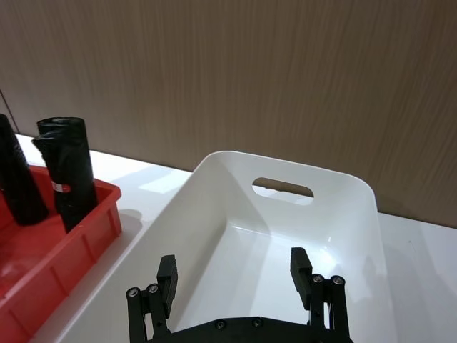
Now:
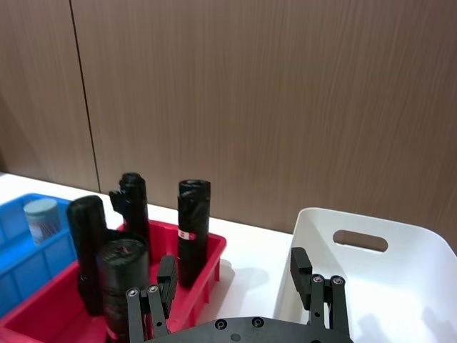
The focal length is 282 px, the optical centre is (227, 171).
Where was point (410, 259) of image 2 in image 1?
[338, 213]
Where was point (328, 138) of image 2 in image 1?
[257, 61]
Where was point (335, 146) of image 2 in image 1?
[266, 71]
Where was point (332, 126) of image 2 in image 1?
[260, 44]
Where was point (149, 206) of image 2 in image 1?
hidden
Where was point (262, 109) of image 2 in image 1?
[173, 21]
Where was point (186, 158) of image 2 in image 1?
[99, 90]
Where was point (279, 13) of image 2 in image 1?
out of view
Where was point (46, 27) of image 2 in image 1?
out of view
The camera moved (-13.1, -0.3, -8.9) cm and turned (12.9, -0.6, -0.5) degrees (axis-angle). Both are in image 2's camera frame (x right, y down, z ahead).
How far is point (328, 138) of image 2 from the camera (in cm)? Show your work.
Same point in image 1: (257, 61)
Lens distortion: small
Corrected for the turn = (257, 61) rotated by (-12.9, 0.6, 0.5) degrees = (259, 129)
Parallax in x = 259 - 328 = -69 px
Pixels from centre = 259 - 227 = 32 px
Depth = (focal length * move right - pixels from centre * move ahead) / parallax = (282 * (-13.1) - 32 * (-8.9)) / (-69) = (-3694.2 - (-284.8)) / (-69) = -3409.4 / (-69) = 49.4 cm
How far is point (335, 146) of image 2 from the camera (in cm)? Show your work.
Same point in image 1: (266, 71)
Lens distortion: small
Corrected for the turn = (266, 71) rotated by (-12.9, 0.6, 0.5) degrees = (268, 138)
Parallax in x = 268 - 335 = -67 px
Pixels from centre = 268 - 227 = 41 px
Depth = (focal length * move right - pixels from centre * move ahead) / parallax = (282 * (-13.1) - 41 * (-8.9)) / (-67) = (-3694.2 - (-364.9)) / (-67) = -3329.3 / (-67) = 49.7 cm
